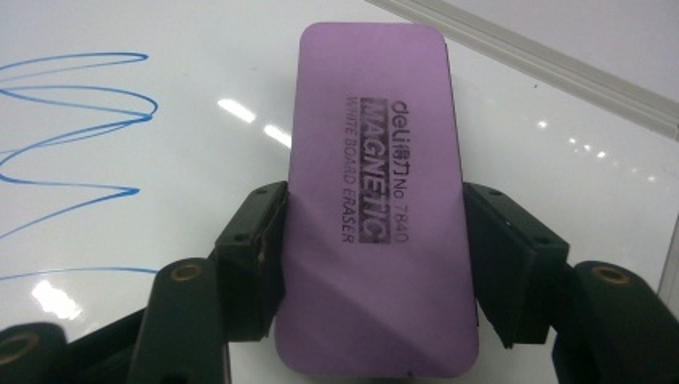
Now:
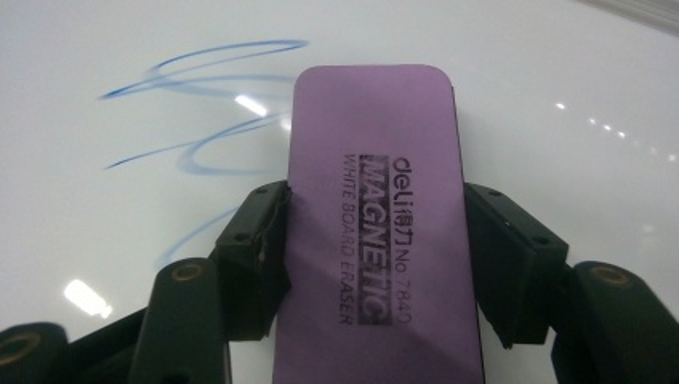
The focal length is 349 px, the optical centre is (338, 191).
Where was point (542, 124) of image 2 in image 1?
hidden
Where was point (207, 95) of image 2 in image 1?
[36, 102]
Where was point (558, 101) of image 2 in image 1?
hidden
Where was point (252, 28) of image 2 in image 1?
[99, 37]
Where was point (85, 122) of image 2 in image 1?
out of view
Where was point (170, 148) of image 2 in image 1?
out of view
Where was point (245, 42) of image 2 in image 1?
[89, 51]
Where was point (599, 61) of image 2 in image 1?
hidden
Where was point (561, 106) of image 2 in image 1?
hidden
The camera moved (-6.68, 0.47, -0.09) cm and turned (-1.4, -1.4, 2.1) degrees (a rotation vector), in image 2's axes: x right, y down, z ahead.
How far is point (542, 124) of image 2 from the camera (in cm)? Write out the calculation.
In image 1: hidden, so can't triangulate
Depth ≈ 13.6 cm
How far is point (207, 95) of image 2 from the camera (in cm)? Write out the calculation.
In image 1: (36, 102)
Lens distortion: small
Corrected for the turn = (36, 102) rotated by (1.4, 1.4, -2.1) degrees = (46, 106)
Shift in x = 46 - 207 = -161 px
Pixels from centre = 46 - 338 = -292 px
Depth = (focal length * move right - pixels from centre * move ahead) / shift = (349 * (-6.68) - (-292) * (-0.09)) / (-161) = (-2331.32 - 26.28) / (-161) = -2357.6 / (-161) = 14.6 cm
